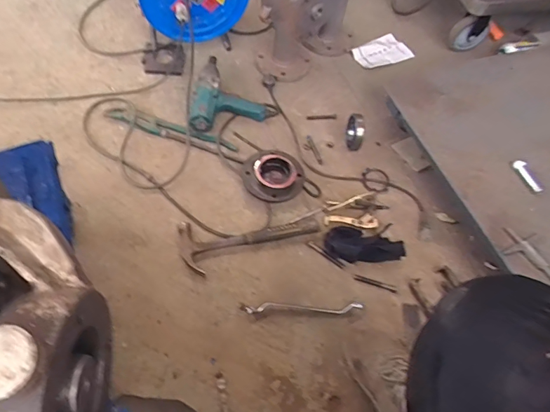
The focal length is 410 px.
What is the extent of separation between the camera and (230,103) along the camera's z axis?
1.077 metres

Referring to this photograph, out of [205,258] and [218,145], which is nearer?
[205,258]

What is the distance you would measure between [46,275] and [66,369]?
82 millimetres

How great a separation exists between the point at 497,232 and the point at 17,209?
0.912 metres

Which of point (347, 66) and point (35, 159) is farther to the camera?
point (347, 66)

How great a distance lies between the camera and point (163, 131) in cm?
106.2

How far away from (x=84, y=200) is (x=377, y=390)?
2.513 feet

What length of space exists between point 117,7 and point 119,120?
52.1 centimetres

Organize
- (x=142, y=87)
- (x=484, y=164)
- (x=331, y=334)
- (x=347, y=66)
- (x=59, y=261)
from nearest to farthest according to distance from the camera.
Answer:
(x=59, y=261) → (x=331, y=334) → (x=484, y=164) → (x=142, y=87) → (x=347, y=66)

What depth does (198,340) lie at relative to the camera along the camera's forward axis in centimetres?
81.2

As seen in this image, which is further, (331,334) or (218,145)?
(218,145)

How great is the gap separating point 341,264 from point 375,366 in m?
0.238

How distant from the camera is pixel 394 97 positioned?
3.598ft

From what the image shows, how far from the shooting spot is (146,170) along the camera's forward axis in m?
0.998

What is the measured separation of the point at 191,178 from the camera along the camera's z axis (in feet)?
3.330

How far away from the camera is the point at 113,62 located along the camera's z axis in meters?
1.195

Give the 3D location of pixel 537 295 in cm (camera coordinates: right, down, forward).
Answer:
(21.4, 7.3, 35.2)

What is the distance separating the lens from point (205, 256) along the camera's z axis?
0.903 metres

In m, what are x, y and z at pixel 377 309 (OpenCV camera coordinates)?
(0.219, 0.222, 0.894)

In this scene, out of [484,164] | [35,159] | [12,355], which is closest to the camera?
[12,355]

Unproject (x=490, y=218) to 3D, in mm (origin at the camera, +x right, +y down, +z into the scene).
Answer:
(473, 29, 941)

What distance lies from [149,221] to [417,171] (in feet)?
2.346

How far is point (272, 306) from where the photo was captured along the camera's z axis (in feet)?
2.820
